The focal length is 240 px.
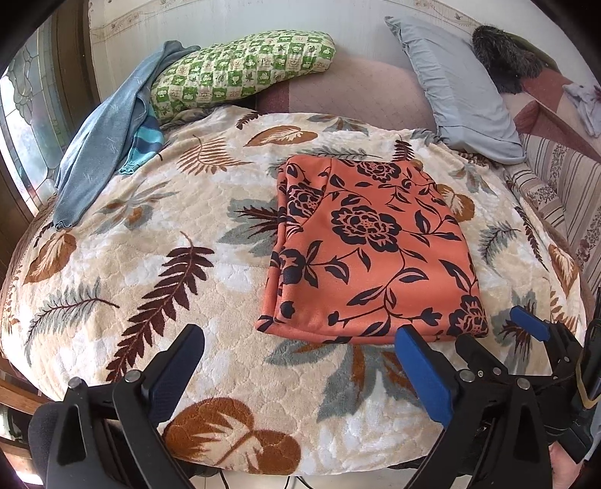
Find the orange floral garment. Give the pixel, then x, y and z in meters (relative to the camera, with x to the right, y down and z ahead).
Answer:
(369, 250), at (0.066, 0.005, 0.216)

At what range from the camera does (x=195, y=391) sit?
160mm

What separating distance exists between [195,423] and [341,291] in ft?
0.589

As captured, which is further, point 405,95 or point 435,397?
point 405,95

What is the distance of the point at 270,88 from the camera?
555 millimetres

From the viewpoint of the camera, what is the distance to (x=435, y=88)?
18.68 inches

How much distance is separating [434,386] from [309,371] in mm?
136

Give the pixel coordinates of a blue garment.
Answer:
(104, 150)

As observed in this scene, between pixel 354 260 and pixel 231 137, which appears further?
pixel 231 137

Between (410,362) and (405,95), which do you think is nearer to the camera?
(410,362)

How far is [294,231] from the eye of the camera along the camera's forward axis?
214mm

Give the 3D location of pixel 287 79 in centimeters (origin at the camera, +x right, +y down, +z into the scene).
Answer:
(-3.4, -44.8, 51.8)

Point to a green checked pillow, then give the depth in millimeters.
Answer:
(238, 74), 455 millimeters

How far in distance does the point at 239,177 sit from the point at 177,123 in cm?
34.2

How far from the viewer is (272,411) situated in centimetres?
15.8

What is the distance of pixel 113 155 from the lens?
0.386 m

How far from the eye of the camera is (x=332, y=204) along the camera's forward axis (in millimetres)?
255

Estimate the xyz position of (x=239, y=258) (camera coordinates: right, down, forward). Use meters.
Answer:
(-0.069, 0.015, 0.257)

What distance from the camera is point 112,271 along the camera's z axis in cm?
21.7

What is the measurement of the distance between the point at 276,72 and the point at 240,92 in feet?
0.341
